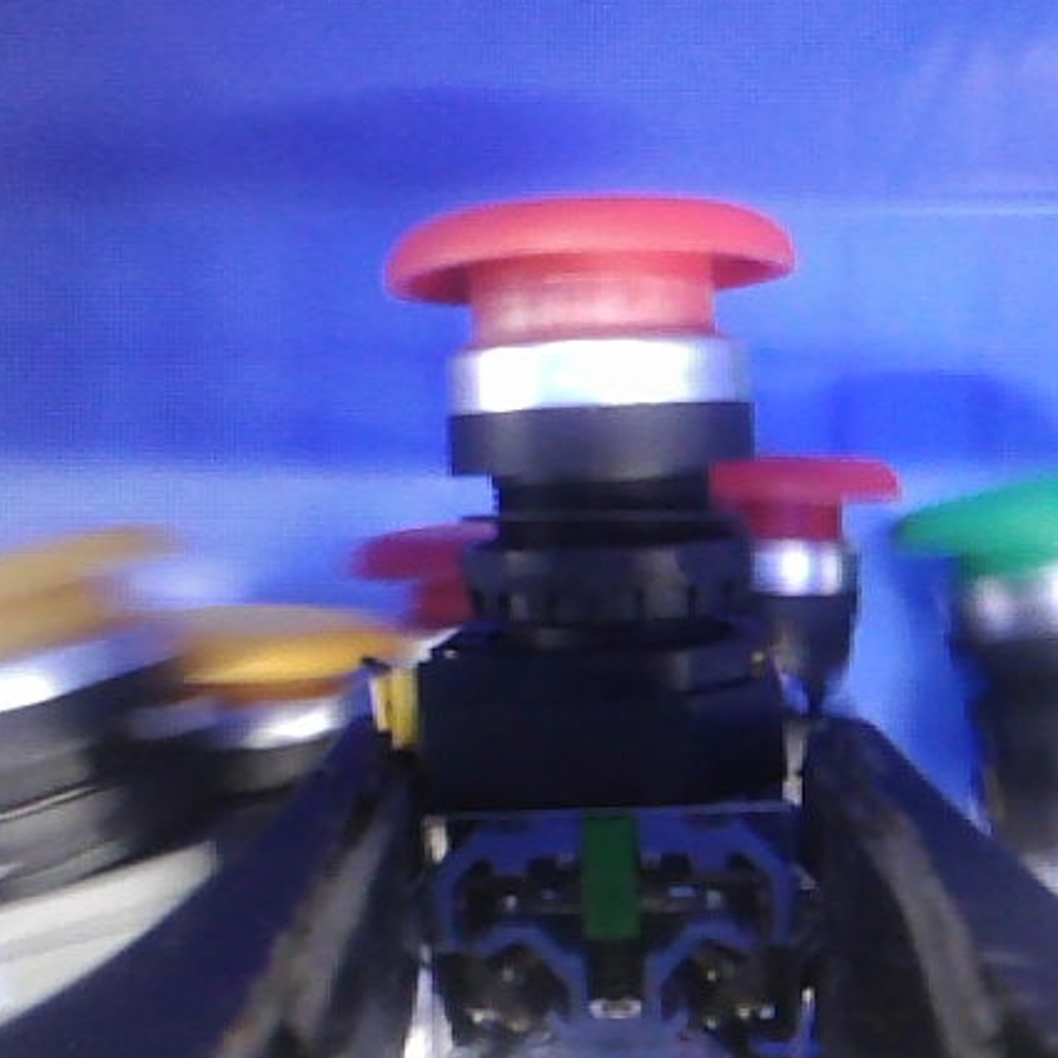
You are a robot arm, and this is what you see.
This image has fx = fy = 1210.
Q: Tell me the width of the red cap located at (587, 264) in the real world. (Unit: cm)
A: 1.1
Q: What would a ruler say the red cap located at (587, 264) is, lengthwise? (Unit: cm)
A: 3.8
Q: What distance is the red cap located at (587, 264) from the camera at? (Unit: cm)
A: 10.8
